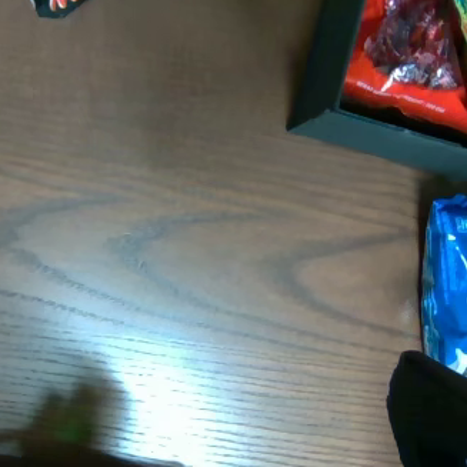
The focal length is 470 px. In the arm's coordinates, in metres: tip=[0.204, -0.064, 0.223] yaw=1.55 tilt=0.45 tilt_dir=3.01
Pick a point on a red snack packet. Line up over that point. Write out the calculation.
Red snack packet: at (403, 76)
Where the gripper would land: (153, 256)
Gap right in the picture ≈ 0.156 m
Gap up in the picture ≈ 0.119 m
Picture right, in the arm's axes = (cos(yaw), sin(yaw)) = (cos(1.55), sin(1.55)) = (0.021, 1.000)
Picture up, in the arm's axes = (-sin(yaw), cos(yaw)) = (-1.000, 0.021)
Move = gap right * picture right + gap up * picture up = 0.156 * (0.021, 1.000) + 0.119 * (-1.000, 0.021) = (-0.116, 0.158) m
Target = tip + move = (0.204, -0.064) + (-0.116, 0.158) = (0.088, 0.094) m
Length of the move = sqrt((-0.116)^2 + 0.158^2) = 0.196 m
Lined up before the move (within 0.02 m)? 0.196 >= 0.02, so no
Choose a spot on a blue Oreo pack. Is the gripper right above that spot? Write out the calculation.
Blue Oreo pack: at (460, 300)
Where the gripper would land: (153, 256)
Gap right in the picture ≈ 0.201 m
Gap up in the picture ≈ -0.024 m
Picture right, in the arm's axes = (cos(yaw), sin(yaw)) = (cos(1.55), sin(1.55)) = (0.021, 1.000)
Picture up, in the arm's axes = (-sin(yaw), cos(yaw)) = (-1.000, 0.021)
Move = gap right * picture right + gap up * picture up = 0.201 * (0.021, 1.000) + (-0.024) * (-1.000, 0.021) = (0.028, 0.200) m
Target = tip + move = (0.204, -0.064) + (0.028, 0.200) = (0.232, 0.136) m
Length of the move = sqrt(0.028^2 + 0.200^2) = 0.202 m
Lined up (within 0.02 m)? 0.202 >= 0.02, so no
